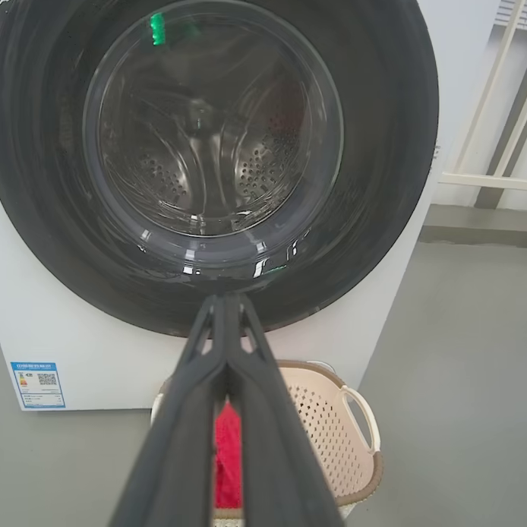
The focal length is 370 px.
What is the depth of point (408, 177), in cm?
43.6
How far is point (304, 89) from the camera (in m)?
0.425
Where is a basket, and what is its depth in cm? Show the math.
Location: (348, 457)
Opposite edges: (314, 362), (370, 496)
Apparent size = sqrt((370 - 314)^2 + (496 - 362)^2) = 145 px
True size ≈ 21.1 cm
Distance from the camera = focal length * true size / apparent size = 370 * 21.1 / 145 = 53.8 cm
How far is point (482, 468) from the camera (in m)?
0.657
